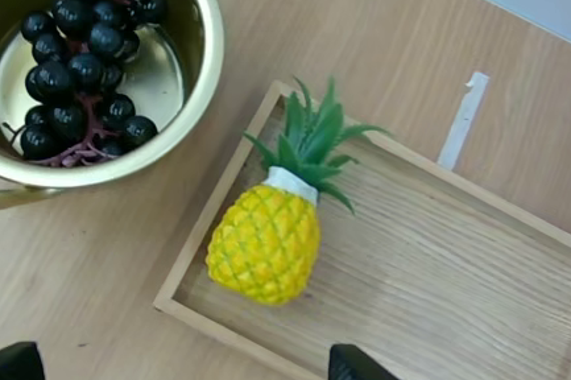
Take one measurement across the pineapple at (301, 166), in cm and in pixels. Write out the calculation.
True span ≈ 12.3 cm
Edge pixels: (253, 298), (333, 82)
Span in pixels = √((333 - 253)² + (298 - 82)²) = 230 px
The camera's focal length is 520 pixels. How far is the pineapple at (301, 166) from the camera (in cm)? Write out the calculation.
Depth = focal length · true span / span in pixels = 520 · 12.3 / 230 = 27.8 cm
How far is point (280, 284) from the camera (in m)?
0.264
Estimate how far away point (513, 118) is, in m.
0.365
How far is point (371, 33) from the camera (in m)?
0.367
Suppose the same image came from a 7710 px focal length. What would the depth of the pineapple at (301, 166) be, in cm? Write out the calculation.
Depth = focal length · true span / span in pixels = 7710 · 12.3 / 230 = 412.3 cm
